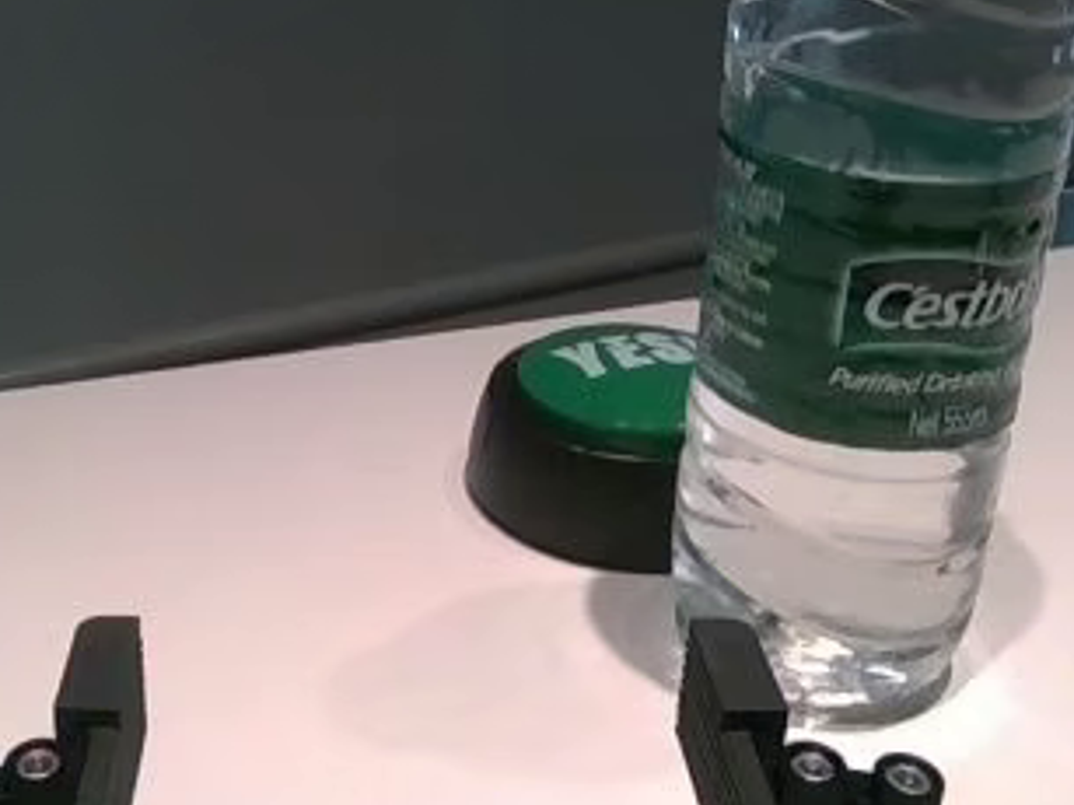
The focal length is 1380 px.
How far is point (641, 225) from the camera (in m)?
1.020
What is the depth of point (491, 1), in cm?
91.6
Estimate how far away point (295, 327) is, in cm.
80.4
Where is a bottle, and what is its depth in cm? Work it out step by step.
Location: (907, 22)
Opposite edges: (725, 74), (1070, 136)
Apparent size = sqrt((1070 - 725)^2 + (136 - 74)^2) = 351 px
Physical size: about 6.0 cm
Depth = focal length * physical size / apparent size = 1380 * 6.0 / 351 = 23.6 cm
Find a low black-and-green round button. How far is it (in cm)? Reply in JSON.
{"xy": [582, 411], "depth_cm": 33.4}
